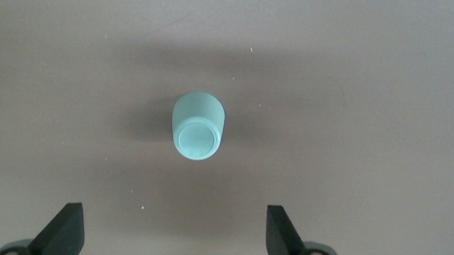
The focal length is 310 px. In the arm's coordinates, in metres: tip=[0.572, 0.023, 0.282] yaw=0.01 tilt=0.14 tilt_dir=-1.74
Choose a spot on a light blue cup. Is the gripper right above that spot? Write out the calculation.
Light blue cup: pixel (198, 113)
Spot straight below the gripper: (194, 90)
Error right in the image ~ 0.006 m
Error up in the image ~ -0.013 m
Image right, in the arm's axes = (cos(yaw), sin(yaw)) = (cos(0.01), sin(0.01)) = (1.000, 0.010)
Image up, in the arm's axes = (-sin(yaw), cos(yaw)) = (-0.010, 1.000)
Move = error right * image right + error up * image up = 0.006 * (1.000, 0.010) + (-0.013) * (-0.010, 1.000) = (0.006, -0.013) m
New position = tip + move = (0.572, 0.023) + (0.006, -0.013) = (0.578, 0.010) m
Length of the move = sqrt(0.006**2 + (-0.013)**2) = 0.014 m
Lined up (within 0.02 m)? 0.014 < 0.02, so yes
